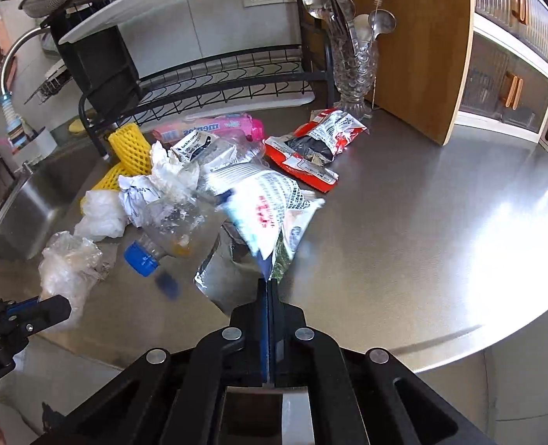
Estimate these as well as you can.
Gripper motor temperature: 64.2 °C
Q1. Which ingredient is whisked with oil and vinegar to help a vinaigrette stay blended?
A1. Mustard

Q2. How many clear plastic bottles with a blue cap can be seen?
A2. There is one.

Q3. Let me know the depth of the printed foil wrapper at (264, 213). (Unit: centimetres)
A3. 11.4 cm

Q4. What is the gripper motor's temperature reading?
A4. 64.2 °C

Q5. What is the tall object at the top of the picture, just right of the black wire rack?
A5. A glass utensil holder with utensils

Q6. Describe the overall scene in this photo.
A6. A robot gripper reaches over a shiny metal kitchen counter and appears to be holding a crumpled wrapper. Other litter, including plastic packaging and a clear bottle, is piled on the counter beside a sink. A black wire rack and a glass holder with utensils stand at the back.

